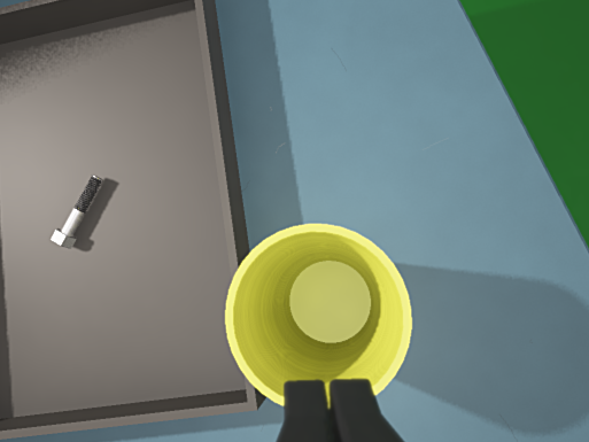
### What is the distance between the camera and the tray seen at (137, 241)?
29.7 cm

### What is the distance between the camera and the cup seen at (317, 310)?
27.8 cm

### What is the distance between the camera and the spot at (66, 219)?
30.4 cm

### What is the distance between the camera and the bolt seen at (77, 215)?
29.3 cm

